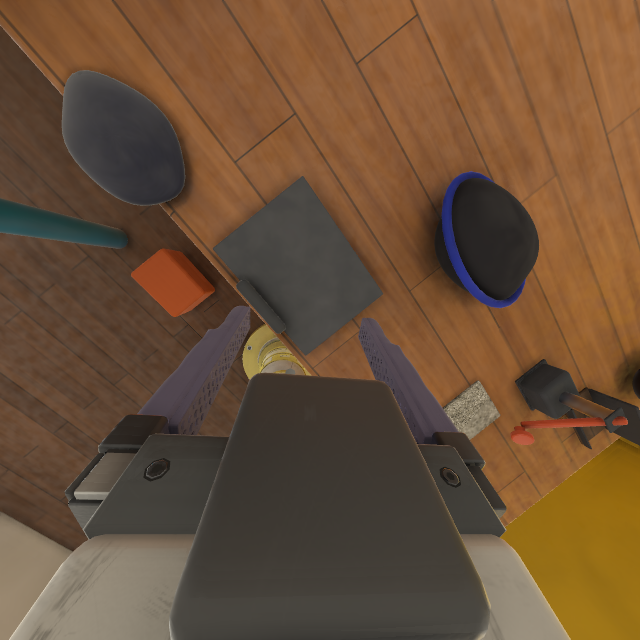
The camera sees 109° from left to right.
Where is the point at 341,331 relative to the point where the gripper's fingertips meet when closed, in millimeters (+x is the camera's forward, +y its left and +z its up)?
(341, -58, -24)

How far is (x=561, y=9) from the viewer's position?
1.451 ft

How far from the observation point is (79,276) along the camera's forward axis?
3.455 feet

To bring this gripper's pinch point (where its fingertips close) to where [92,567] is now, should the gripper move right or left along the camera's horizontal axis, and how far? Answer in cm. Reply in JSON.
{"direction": "left", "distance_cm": 2.5}

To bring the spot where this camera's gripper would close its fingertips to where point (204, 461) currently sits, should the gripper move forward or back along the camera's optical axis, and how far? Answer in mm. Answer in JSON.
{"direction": "back", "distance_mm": 117}

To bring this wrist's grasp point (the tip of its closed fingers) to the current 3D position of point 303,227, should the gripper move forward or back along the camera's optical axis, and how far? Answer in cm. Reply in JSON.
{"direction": "forward", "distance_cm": 24.5}

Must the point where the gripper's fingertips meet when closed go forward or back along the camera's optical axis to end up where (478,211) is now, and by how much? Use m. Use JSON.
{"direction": "forward", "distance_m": 0.215}

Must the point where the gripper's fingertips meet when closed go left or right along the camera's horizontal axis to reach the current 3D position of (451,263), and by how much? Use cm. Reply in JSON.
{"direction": "right", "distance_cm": 25.4}

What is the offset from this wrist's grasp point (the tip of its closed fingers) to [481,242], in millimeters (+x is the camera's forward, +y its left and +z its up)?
(227, -290, 136)

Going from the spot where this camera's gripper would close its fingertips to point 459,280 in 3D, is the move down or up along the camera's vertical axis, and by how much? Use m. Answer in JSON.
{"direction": "up", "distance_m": 0.078}

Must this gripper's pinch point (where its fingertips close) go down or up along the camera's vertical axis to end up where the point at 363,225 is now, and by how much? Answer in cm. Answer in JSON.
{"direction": "up", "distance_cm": 19.6}

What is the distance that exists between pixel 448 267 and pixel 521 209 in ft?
0.493

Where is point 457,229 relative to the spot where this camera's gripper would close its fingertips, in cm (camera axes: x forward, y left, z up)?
(23.0, -25.0, 16.0)

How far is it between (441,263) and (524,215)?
5.97 inches

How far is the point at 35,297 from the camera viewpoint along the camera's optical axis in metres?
1.044

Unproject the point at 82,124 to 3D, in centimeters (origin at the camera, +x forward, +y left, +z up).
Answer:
(34.3, 35.7, 29.4)

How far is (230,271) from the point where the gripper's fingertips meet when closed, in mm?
339

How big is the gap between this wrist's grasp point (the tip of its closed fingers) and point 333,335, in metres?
0.344

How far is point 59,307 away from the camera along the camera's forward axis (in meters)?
1.066

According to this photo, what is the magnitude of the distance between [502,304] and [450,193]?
0.239 meters
